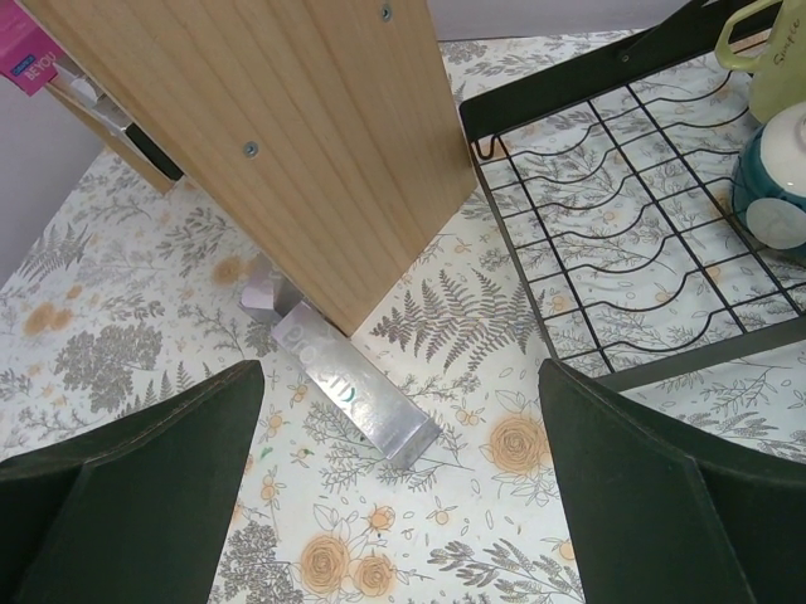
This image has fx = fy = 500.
Input: Taking min over x of the image's centre point and the yellow-green mug @ <778, 68>, which would be picked, the centre or the object?
Output: The centre
Input: Placing a thin print of this photo face up on a lightbox and looking down, which side would the yellow-green mug @ <778, 68> appear on: right or left?
Output: Right
